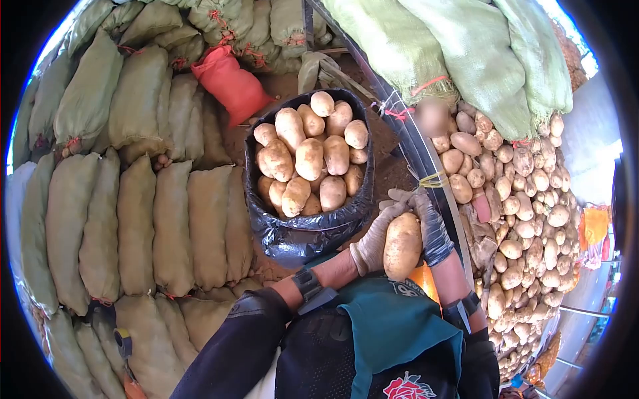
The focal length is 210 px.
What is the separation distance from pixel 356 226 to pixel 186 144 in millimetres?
1048

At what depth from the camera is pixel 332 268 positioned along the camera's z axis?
33.4cm

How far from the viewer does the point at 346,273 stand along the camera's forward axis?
0.336 meters

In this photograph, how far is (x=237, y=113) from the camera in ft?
3.911

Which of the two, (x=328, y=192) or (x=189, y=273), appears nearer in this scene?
(x=328, y=192)

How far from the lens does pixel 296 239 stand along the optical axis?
575 mm

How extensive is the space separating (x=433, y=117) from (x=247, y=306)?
564 millimetres

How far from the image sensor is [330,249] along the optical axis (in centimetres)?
59.2

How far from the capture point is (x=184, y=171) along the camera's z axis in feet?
2.964

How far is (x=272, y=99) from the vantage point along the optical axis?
131.2cm

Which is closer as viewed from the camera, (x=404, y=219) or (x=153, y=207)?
(x=404, y=219)

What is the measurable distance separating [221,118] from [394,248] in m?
1.487

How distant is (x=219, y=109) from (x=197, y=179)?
0.691 metres

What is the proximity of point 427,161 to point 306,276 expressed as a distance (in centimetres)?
40.0

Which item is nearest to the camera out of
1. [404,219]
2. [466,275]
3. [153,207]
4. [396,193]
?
[404,219]

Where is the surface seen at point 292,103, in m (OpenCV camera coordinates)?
(-0.075, -0.320, 0.585)

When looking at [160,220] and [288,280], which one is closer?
[288,280]

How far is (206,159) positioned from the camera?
1188 millimetres

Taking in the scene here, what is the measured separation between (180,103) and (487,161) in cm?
146.7

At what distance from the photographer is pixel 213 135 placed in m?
1.226

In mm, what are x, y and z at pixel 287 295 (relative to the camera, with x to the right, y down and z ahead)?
(-47, 146, 306)

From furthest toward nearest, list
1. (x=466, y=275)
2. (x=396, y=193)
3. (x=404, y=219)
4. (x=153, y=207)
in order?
(x=153, y=207), (x=466, y=275), (x=396, y=193), (x=404, y=219)

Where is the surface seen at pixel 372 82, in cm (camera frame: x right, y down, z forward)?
(17.8, -39.1, 54.9)
